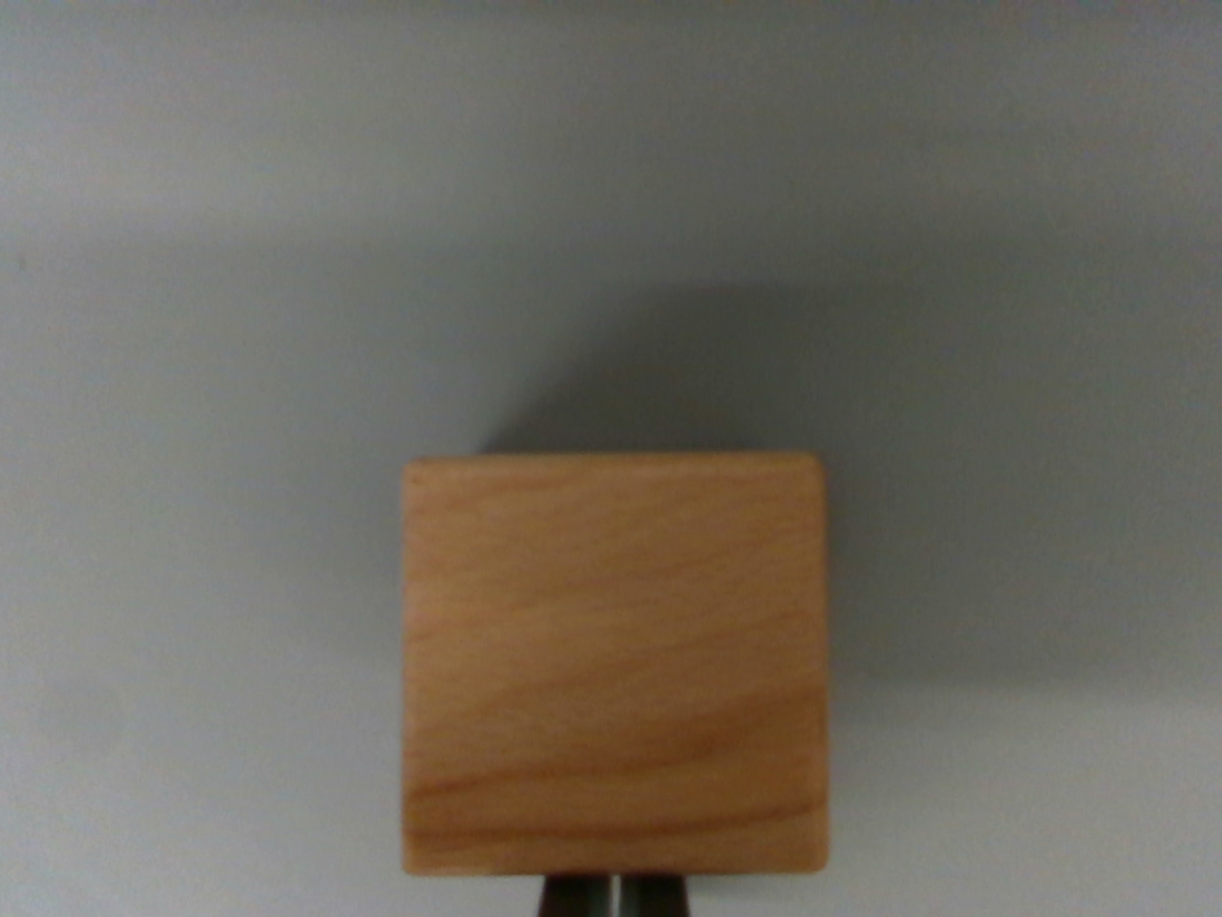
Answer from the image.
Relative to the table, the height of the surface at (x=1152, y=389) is 0 inches.
